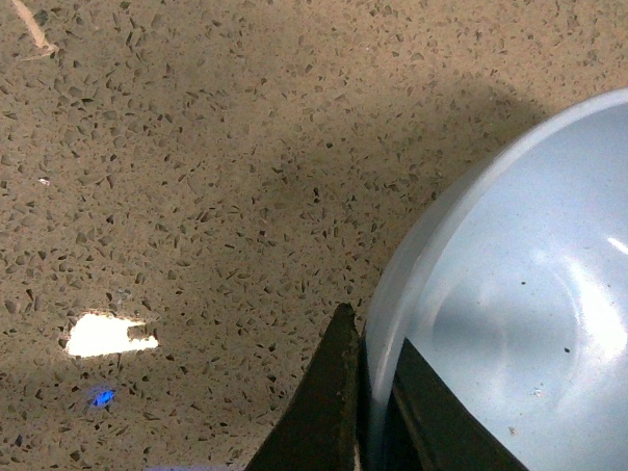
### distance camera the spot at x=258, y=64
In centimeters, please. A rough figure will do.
Roughly 12 centimeters from the viewpoint.

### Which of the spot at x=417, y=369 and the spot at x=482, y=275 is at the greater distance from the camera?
Probably the spot at x=482, y=275.

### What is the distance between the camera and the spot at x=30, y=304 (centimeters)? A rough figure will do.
10 centimeters, roughly.

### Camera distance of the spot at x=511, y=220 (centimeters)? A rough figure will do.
Around 12 centimeters.

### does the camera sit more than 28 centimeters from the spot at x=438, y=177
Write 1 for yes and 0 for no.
0

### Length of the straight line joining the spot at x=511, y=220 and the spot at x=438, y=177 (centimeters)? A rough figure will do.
~3 centimeters

